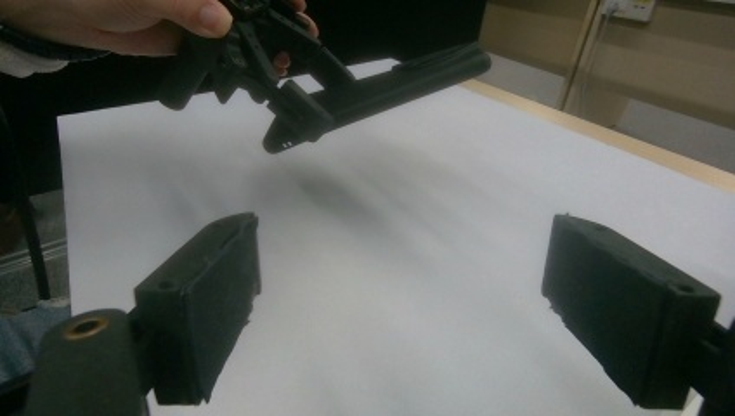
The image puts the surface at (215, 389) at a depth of 19.3 cm.
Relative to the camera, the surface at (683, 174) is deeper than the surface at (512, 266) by 14.2 cm.
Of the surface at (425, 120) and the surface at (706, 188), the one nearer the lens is the surface at (706, 188).
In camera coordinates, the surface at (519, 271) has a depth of 26.8 cm.
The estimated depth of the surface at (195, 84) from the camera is 28.8 cm.
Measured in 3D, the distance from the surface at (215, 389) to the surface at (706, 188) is 45.2 cm.
